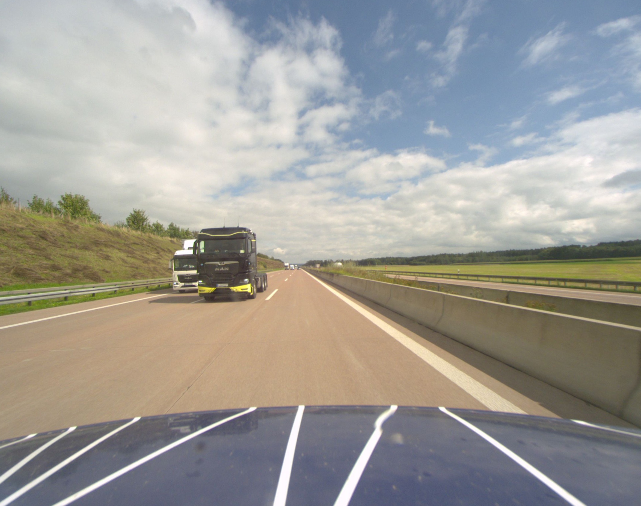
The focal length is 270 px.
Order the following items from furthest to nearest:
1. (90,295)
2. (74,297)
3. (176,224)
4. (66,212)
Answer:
(176,224) > (66,212) > (90,295) > (74,297)

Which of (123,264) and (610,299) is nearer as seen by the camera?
(610,299)

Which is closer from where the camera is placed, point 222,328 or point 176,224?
point 222,328

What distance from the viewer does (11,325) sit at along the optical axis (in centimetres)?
841

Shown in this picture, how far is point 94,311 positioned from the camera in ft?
37.3

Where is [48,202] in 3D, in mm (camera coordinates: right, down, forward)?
(-38806, -7185, 36658)

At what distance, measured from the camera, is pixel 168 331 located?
7135mm

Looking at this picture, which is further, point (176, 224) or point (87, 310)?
point (176, 224)

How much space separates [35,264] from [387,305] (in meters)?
24.6

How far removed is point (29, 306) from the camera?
13.4 metres

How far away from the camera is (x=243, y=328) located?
24.3 feet

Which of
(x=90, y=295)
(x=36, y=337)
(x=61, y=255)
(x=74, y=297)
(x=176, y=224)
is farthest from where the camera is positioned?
(x=176, y=224)

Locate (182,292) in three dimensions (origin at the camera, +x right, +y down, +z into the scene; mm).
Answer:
(-9878, 2840, 18612)

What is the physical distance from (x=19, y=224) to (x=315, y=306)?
2894 cm

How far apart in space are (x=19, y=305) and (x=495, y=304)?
21301mm

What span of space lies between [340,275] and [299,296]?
7.36m

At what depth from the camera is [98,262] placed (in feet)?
82.0

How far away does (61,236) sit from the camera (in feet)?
82.1

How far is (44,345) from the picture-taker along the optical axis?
5953 millimetres

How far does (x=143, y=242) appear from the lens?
40.7 metres

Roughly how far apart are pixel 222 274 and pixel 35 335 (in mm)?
6324

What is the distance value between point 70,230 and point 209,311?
2873 cm

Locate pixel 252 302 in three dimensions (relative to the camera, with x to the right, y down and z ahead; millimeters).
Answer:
(-3342, 2404, 12830)
